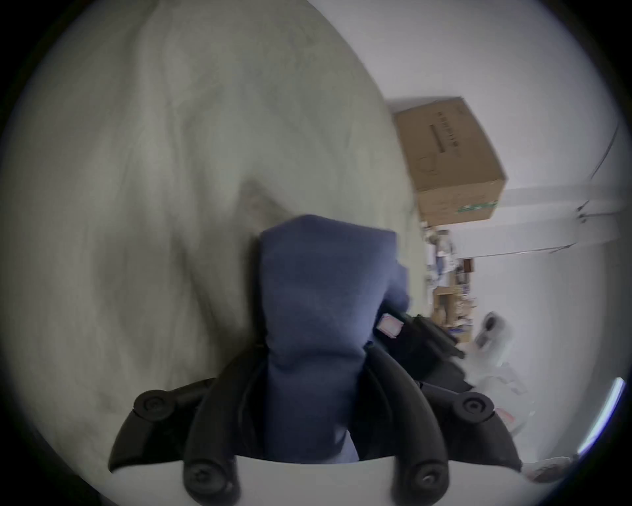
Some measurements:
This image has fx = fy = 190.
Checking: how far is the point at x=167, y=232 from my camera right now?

From the viewpoint of this photo, the point at x=167, y=232 is 5.9 centimeters away.

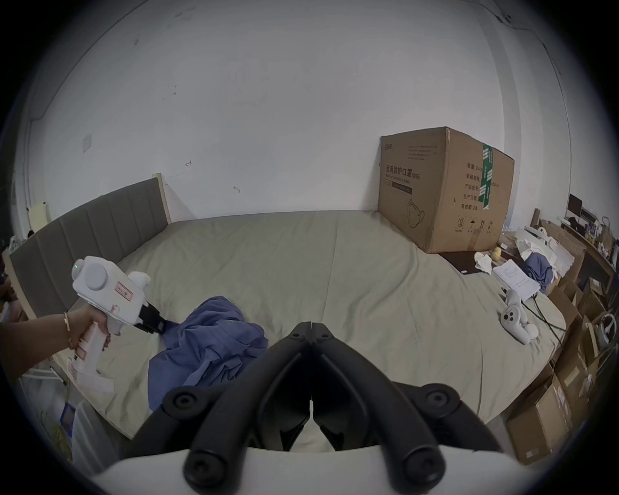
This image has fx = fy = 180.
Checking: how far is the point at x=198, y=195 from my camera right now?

From the viewpoint of this photo, the point at x=198, y=195 is 106.6 centimeters away.

